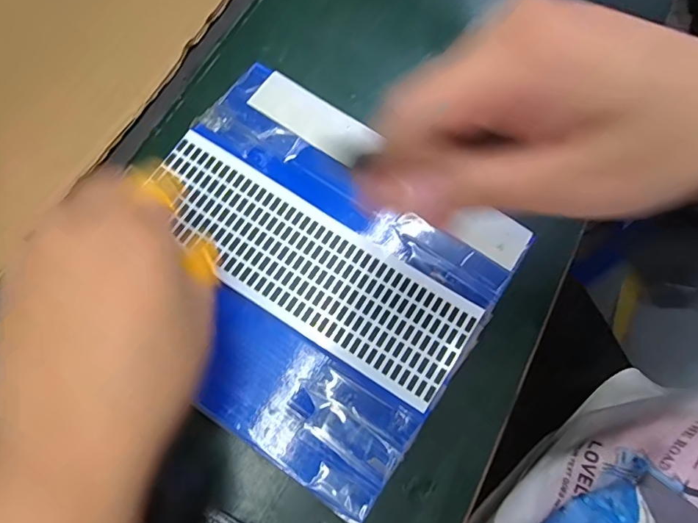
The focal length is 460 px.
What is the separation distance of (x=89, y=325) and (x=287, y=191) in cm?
15.1

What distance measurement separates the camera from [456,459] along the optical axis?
0.244 m

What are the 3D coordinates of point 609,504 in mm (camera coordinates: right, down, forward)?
(122, 114, 215)

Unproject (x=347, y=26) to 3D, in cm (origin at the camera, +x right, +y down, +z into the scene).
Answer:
(-0.2, -16.6, 33.2)

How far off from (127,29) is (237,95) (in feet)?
0.340

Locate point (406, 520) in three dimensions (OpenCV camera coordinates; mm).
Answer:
(30, 134, 233)

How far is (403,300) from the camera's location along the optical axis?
0.838 feet

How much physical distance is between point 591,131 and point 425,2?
0.278 m

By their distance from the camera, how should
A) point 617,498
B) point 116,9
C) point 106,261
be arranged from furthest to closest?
1. point 116,9
2. point 617,498
3. point 106,261

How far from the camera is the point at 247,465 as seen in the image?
0.764ft

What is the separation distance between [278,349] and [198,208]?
0.094 metres

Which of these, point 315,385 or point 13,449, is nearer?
point 13,449

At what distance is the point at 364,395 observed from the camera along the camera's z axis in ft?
0.796

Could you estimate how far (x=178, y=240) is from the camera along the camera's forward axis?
25.7cm

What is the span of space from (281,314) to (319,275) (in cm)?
3.1

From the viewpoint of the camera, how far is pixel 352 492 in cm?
22.8

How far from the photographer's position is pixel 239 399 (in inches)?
9.35

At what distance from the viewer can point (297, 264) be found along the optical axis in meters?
0.257

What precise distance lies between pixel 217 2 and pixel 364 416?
285 millimetres

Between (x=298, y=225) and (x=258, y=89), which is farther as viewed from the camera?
(x=258, y=89)

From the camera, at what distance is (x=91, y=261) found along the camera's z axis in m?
0.145

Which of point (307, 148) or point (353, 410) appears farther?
point (307, 148)

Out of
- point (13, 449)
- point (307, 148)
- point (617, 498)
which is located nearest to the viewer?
point (13, 449)
